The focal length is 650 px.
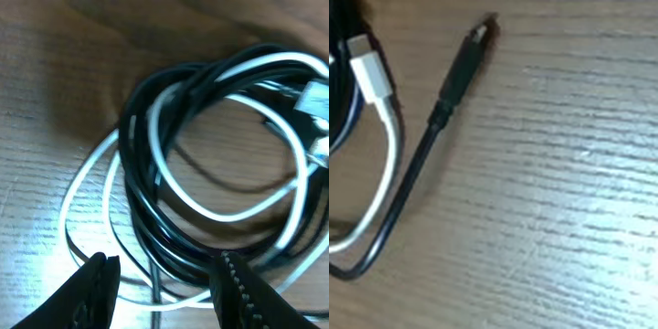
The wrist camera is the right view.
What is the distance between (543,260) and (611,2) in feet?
0.301

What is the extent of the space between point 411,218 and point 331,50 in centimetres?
7.0

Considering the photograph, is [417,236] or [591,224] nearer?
[591,224]

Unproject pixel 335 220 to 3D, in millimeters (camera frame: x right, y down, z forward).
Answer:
(-66, 23, 269)

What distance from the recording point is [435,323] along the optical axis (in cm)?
26.3

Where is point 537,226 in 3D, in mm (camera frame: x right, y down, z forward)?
(15, 21, 224)

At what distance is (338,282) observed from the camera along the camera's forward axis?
282 mm

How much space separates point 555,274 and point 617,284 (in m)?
0.022

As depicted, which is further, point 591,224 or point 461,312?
point 461,312

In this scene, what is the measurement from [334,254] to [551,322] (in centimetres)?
10.0

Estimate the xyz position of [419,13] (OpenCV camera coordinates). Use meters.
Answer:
(-0.025, -0.051, 0.215)

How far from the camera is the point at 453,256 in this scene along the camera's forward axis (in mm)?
246

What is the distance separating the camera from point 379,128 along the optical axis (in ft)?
0.790

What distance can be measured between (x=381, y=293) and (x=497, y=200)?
0.254 feet

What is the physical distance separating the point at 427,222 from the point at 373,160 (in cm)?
3.1

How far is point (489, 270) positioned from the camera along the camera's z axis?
0.240 m

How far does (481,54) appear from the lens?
20.9cm

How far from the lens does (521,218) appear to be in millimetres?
225

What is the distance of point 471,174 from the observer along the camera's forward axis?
0.750ft

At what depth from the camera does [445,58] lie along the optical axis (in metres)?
0.217
